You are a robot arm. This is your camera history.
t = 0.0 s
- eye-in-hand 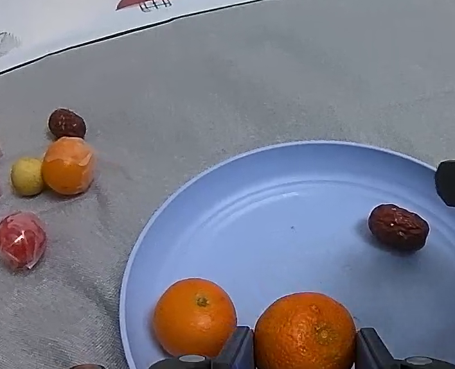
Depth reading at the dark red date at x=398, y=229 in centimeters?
24.4 cm

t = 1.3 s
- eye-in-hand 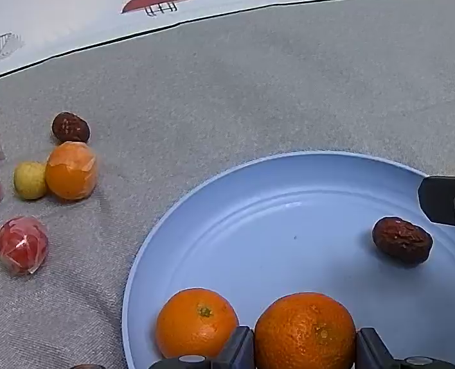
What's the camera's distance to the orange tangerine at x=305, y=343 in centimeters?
13.5 cm

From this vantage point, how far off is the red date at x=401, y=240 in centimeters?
24.3 cm

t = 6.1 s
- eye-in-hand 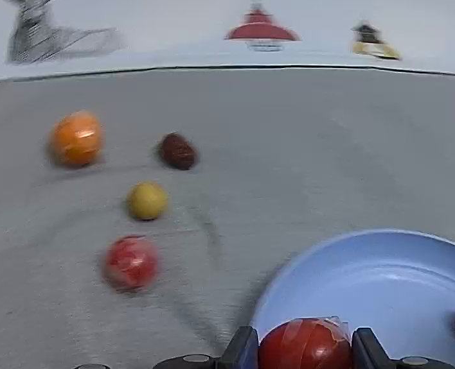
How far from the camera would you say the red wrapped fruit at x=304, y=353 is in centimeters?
13.6 cm

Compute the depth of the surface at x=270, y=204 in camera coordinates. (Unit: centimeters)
34.6 cm

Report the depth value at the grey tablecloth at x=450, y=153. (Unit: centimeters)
41.4 cm

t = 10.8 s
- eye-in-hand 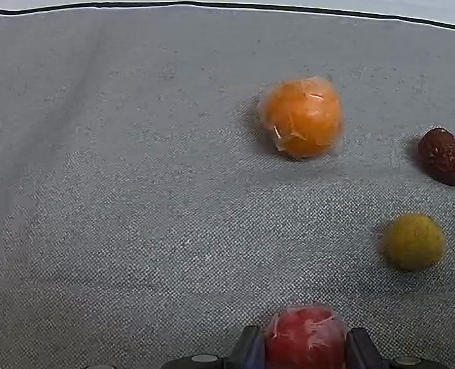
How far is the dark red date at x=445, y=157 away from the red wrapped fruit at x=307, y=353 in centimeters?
14.1 cm

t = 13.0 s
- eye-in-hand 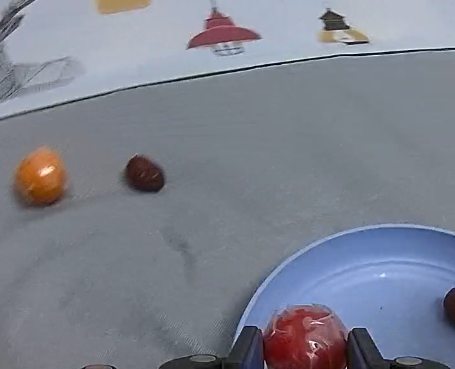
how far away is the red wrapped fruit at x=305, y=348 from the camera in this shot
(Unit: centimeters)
14.4 cm

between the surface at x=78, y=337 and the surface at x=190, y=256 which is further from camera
the surface at x=190, y=256

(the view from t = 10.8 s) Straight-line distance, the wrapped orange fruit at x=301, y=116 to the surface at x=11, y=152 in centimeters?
15.0 cm

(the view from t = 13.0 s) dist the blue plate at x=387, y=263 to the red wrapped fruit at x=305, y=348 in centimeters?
15.5 cm

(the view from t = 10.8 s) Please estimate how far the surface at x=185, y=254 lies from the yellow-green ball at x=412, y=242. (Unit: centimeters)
9.9 cm

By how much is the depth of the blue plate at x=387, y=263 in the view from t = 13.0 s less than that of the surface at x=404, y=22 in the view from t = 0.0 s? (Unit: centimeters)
17.3 cm

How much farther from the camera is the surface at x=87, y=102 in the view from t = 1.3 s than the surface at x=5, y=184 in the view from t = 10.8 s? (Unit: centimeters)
16.0 cm

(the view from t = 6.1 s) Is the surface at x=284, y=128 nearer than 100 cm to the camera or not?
yes

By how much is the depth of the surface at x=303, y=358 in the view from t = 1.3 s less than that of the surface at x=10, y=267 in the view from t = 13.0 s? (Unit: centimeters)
16.1 cm

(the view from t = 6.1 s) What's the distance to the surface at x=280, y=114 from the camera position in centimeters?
42.9 cm

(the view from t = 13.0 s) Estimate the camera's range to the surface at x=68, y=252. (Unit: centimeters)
30.6 cm

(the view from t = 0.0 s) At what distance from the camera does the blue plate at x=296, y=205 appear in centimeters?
27.7 cm

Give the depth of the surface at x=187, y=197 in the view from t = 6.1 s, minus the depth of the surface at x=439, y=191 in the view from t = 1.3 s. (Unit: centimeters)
17.3 cm

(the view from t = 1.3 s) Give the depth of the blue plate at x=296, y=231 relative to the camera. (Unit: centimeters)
26.9 cm

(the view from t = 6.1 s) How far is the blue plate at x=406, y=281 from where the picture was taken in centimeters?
29.4 cm

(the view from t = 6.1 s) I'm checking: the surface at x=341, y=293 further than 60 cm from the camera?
no

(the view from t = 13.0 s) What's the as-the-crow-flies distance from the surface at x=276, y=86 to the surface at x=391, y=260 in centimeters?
22.9 cm

